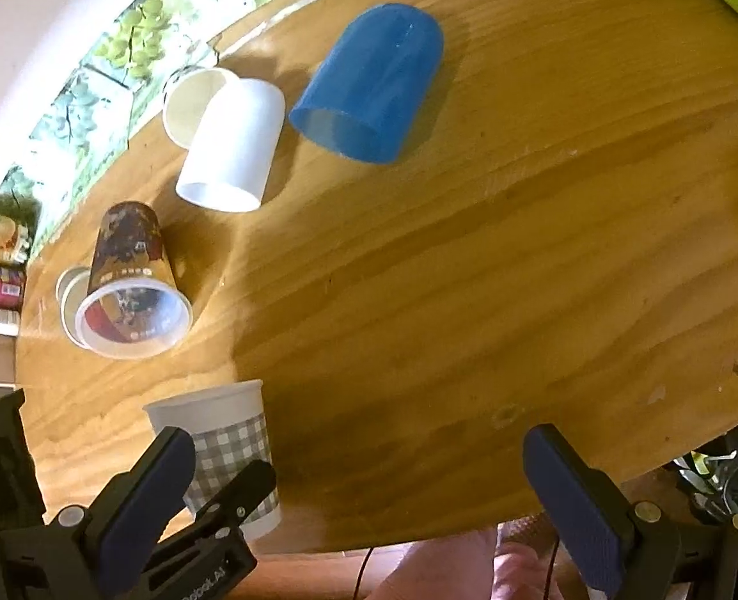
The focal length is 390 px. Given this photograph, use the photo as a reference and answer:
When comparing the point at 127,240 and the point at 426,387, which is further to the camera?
the point at 127,240

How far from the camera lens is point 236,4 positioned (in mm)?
353

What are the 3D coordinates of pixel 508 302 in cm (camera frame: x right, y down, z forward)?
(7.3, 0.1, 19.7)

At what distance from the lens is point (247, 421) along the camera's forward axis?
189 mm

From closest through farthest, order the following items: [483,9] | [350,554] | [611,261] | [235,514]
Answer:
1. [235,514]
2. [611,261]
3. [483,9]
4. [350,554]

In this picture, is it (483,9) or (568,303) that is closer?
(568,303)

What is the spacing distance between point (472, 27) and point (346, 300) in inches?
8.69

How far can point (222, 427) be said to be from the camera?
0.178 metres

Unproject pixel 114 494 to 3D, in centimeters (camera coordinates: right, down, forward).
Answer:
(-5.9, 4.4, 6.9)

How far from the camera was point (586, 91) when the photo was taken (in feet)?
0.640

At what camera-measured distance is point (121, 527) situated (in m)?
0.063

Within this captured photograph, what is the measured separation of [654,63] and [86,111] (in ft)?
2.077

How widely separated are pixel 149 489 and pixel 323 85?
0.203m

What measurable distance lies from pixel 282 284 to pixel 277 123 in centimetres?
11.5

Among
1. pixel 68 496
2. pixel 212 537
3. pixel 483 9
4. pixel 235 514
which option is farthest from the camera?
pixel 68 496

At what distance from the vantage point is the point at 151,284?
0.228 meters

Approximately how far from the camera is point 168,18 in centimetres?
33.5

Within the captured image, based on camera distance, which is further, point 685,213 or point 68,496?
point 68,496

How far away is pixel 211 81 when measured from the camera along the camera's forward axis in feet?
0.845

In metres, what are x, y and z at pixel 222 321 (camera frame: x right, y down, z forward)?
(-0.105, 0.015, 0.269)

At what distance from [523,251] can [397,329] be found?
0.267ft

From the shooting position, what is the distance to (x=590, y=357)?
6.91 inches

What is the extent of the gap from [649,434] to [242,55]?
1.469 feet
